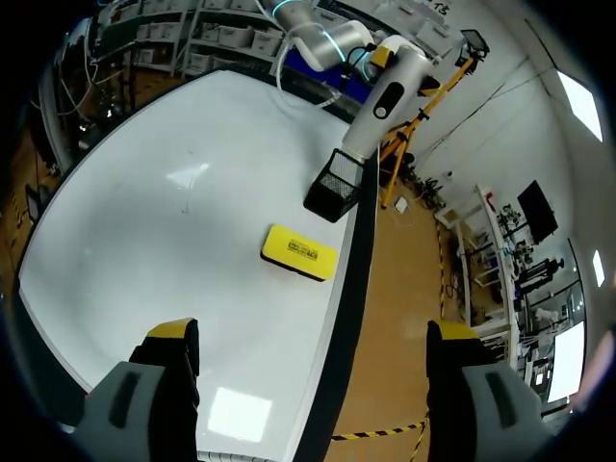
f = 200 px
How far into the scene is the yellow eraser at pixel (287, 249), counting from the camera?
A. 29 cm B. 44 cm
A
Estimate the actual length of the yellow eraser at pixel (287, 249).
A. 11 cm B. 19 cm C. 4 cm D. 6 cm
A
